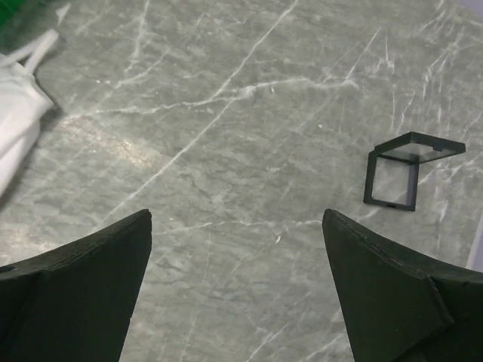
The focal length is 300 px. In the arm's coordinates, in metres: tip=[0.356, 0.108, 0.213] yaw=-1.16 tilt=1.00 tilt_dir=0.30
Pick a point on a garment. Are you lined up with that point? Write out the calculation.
Garment: pixel (24, 102)
Where the gripper would land if it went straight down: (216, 215)
Offset right in the picture ≈ -0.206 m
Offset up in the picture ≈ 0.120 m
Picture right, in the arm's axes = (cos(yaw), sin(yaw)) = (cos(-1.16), sin(-1.16)) = (0.399, -0.917)
Picture up, in the arm's axes = (-sin(yaw), cos(yaw)) = (0.917, 0.399)
Move = offset right * picture right + offset up * picture up = -0.206 * (0.399, -0.917) + 0.120 * (0.917, 0.399) = (0.028, 0.237) m
New position = tip + move = (0.356, 0.108) + (0.028, 0.237) = (0.384, 0.345) m
Distance to move = sqrt(0.028^2 + 0.237^2) = 0.239 m
Lined up (within 0.02 m)? 0.239 >= 0.02, so no
